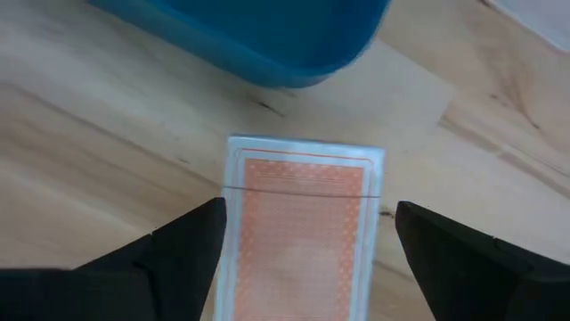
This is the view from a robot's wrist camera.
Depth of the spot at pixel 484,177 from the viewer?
153 mm
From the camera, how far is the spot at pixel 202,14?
130 mm
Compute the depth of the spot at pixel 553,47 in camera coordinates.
152 mm
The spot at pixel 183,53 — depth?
131 mm
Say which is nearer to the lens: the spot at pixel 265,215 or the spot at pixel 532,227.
the spot at pixel 265,215
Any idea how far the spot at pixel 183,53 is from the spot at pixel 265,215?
81 mm
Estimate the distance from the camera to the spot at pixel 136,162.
131 mm
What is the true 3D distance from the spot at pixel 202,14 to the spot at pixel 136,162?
73 mm
